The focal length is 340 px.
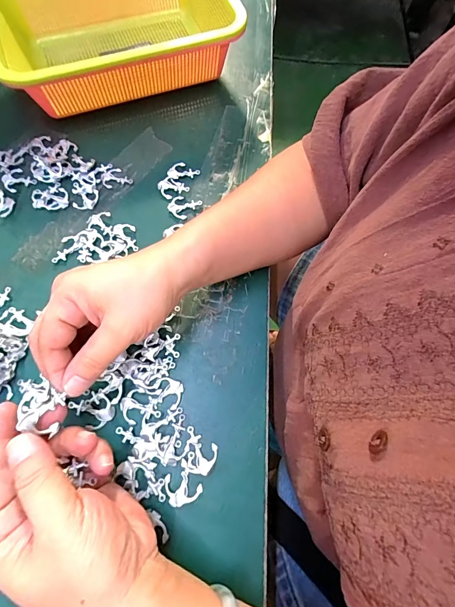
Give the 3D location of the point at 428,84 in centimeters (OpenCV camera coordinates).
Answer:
(11.4, -12.4, 17.7)

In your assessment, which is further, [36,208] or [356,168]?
[36,208]

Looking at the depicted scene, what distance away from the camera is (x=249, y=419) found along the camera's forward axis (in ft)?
0.932

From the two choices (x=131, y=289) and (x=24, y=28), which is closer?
(x=131, y=289)

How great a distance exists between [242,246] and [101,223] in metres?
0.157

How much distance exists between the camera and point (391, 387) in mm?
185

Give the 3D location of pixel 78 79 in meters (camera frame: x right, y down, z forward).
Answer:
(-0.151, -0.229, 0.326)

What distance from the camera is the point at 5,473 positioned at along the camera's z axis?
0.668 ft

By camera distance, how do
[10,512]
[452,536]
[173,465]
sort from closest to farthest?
[452,536], [10,512], [173,465]

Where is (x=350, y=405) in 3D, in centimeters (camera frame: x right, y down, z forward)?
(7.1, 5.7, 20.0)

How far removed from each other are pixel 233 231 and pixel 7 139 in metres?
0.305

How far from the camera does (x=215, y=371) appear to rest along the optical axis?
29.6 centimetres

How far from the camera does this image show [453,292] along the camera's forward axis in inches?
6.27

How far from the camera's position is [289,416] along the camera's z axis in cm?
28.6

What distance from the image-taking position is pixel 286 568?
1.206 ft

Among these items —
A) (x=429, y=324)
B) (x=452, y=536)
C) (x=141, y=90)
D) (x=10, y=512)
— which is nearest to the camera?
(x=452, y=536)

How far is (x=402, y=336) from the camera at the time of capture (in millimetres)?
177

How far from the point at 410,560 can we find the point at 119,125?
43.8cm

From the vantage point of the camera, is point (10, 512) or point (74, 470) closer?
point (10, 512)

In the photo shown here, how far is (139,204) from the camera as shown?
0.347 meters

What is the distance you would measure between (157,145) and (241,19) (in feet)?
0.517

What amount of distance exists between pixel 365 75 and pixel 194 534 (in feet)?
1.257

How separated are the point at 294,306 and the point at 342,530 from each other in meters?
0.144
